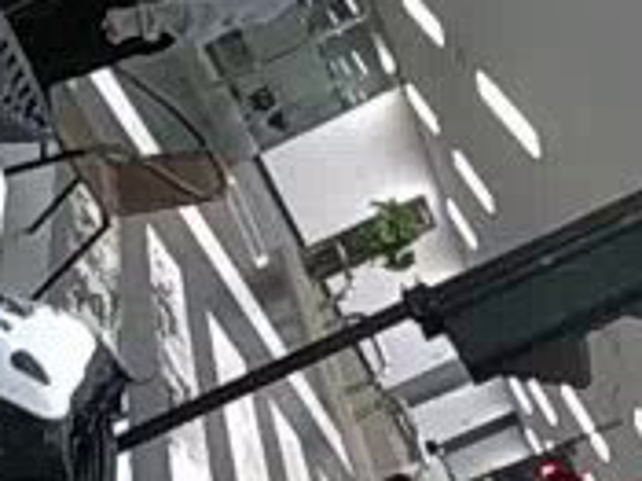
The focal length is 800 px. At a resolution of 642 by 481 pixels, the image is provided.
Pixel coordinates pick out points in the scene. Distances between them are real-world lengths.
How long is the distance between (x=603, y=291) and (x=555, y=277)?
0.118m

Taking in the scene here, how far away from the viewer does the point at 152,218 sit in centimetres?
471.4

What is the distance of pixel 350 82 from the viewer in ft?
23.588

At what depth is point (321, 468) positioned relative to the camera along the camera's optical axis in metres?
6.079

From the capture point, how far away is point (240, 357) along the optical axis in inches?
204.20

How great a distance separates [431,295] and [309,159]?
5.127 metres

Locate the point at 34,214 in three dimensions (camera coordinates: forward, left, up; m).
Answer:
(3.008, 1.073, 0.092)

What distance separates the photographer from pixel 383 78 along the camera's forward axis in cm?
725.8

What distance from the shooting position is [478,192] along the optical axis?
7.458 m

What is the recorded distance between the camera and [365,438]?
7.735 metres

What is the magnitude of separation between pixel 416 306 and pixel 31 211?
1.691m

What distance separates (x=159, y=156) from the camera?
2.636 metres

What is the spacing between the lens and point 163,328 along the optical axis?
3.904 meters

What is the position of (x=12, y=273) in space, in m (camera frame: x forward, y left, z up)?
(2.620, 1.013, -0.112)

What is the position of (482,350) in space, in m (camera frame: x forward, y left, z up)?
(1.951, -0.398, -0.274)
